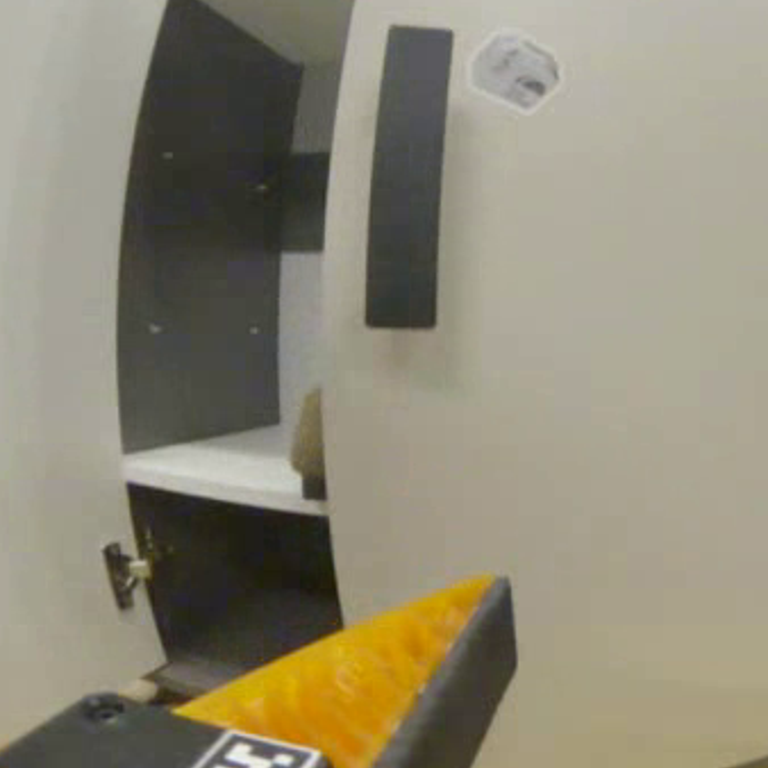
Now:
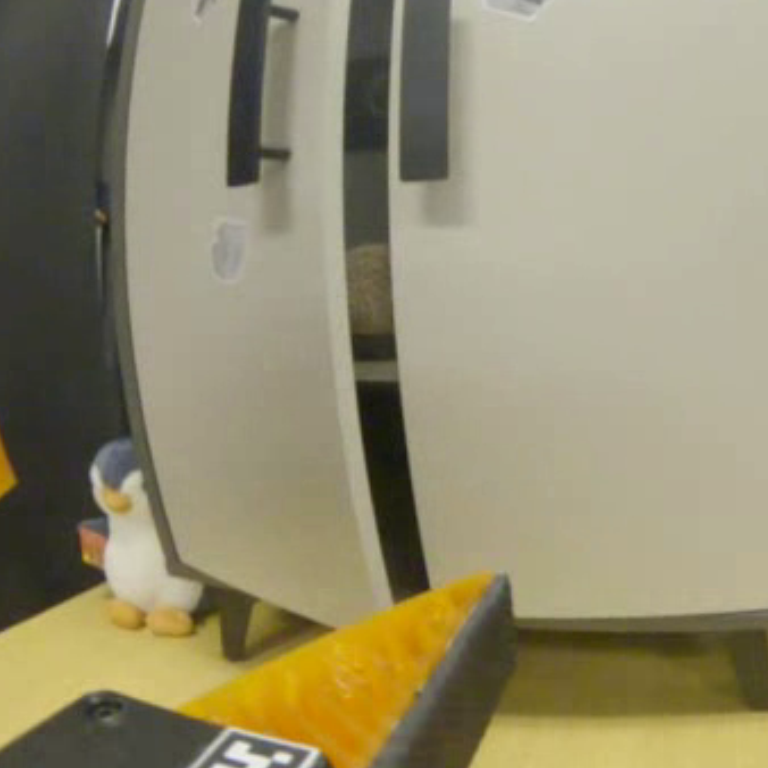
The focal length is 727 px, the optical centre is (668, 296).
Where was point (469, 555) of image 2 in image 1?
hidden
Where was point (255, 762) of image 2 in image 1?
on the gripper
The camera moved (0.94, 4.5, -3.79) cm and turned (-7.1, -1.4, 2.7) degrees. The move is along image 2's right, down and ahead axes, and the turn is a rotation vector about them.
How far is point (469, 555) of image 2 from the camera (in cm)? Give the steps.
Match in image 1: hidden, so can't triangulate
Depth ≈ 44.0 cm
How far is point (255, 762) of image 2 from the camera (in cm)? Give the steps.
Match in image 1: it moves with the camera, so can't triangulate
Depth ≈ 6.1 cm
